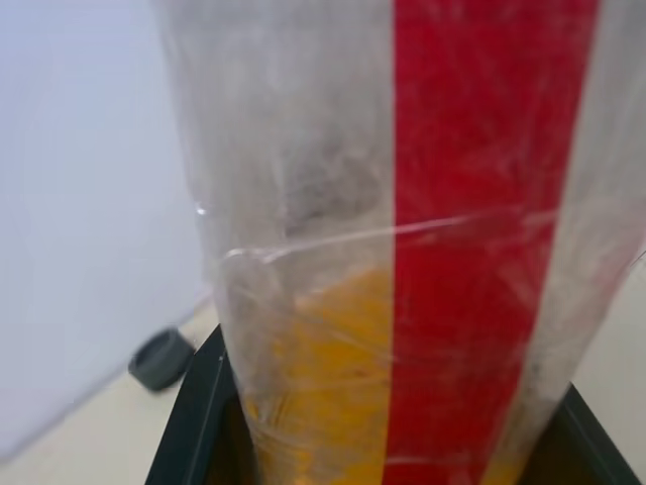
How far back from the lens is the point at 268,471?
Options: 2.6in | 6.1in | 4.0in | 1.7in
2.6in
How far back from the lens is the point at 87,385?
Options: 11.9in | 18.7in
18.7in
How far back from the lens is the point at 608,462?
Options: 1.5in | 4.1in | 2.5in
2.5in
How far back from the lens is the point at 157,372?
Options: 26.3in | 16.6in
16.6in
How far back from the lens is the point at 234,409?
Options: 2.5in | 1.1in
2.5in
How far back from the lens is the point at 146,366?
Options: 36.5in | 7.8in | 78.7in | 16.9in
16.9in
